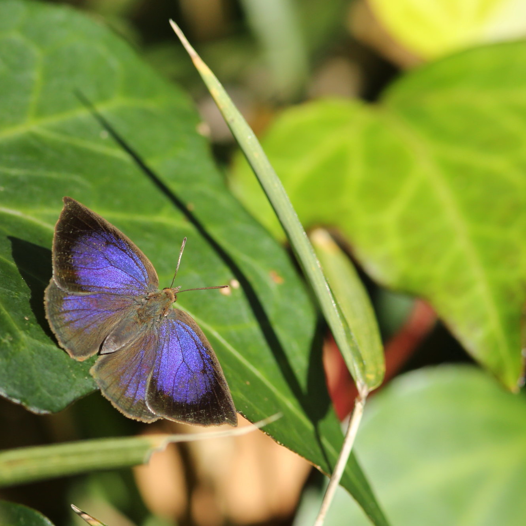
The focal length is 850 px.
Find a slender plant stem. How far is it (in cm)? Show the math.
Pixel: (279, 207)
Edges: (169, 21), (362, 380)
Size in the image = √((362 - 169)² + (380 - 21)²) = 408 px
True size ≈ 4.6 cm
Depth = focal length × true size / size in the image = 850 × 4.6 / 408 = 9.6 cm
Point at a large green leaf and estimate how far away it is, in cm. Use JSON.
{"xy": [459, 178], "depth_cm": 14.3}
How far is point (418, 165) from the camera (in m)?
0.146
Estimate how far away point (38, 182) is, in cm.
11.3
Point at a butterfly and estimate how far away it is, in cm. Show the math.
Pixel: (130, 325)
Edges: (56, 223), (204, 425)
Size in the image = √((204 - 56)² + (425 - 223)²) = 250 px
True size ≈ 3.1 cm
Depth = focal length × true size / size in the image = 850 × 3.1 / 250 = 10.5 cm
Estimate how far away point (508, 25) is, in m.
0.173
